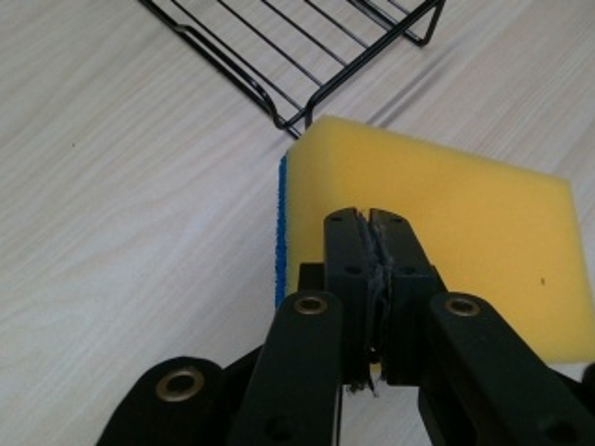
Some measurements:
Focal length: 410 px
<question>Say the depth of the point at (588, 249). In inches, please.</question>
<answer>Maybe 8.0 in.</answer>
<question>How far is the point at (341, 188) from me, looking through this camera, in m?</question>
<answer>That's 0.141 m.</answer>
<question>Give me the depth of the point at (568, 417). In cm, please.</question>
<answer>It's 4.6 cm away.</answer>
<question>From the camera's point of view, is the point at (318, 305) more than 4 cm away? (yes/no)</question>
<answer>yes</answer>
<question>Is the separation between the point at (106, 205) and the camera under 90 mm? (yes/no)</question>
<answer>no</answer>
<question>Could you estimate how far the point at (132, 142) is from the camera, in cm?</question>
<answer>Close to 23.6 cm.</answer>
